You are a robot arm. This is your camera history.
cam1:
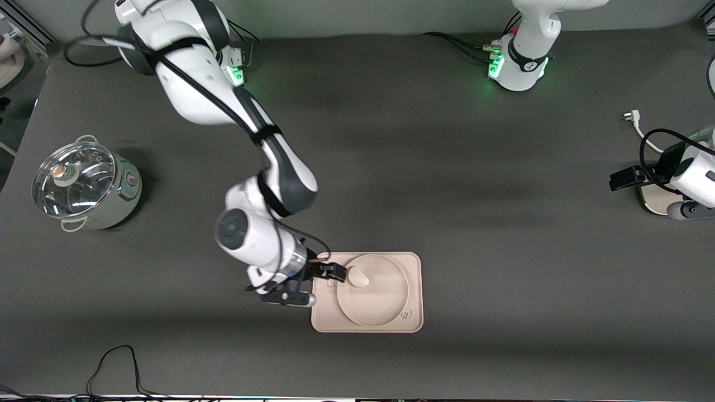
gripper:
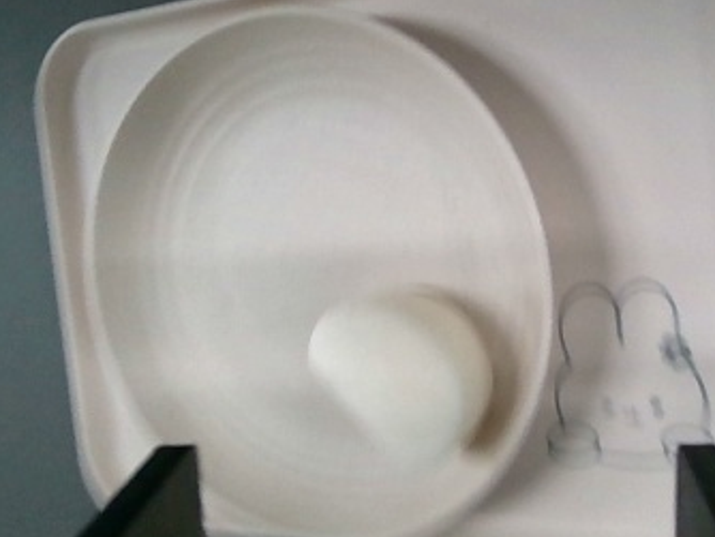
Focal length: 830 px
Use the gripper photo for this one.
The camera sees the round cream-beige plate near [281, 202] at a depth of 32.6 cm.
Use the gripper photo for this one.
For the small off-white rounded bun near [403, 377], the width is 5.3 cm.
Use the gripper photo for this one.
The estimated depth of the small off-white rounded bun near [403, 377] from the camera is 27.6 cm.
